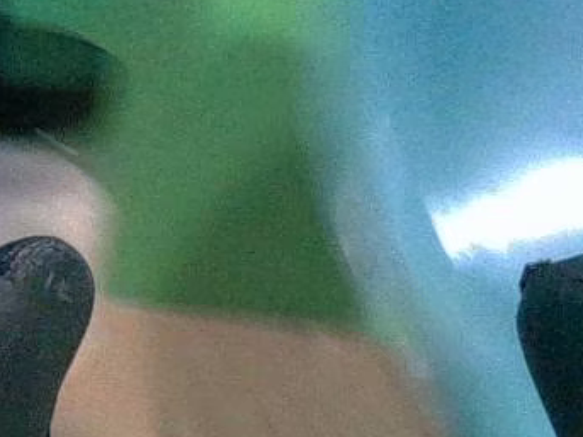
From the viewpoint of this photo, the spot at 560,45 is 18 cm away.
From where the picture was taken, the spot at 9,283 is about 8 cm away.
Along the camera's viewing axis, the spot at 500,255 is 14 cm out.
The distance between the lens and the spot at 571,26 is 18 cm.
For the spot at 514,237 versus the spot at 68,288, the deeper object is the spot at 514,237.
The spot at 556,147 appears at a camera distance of 17 cm.
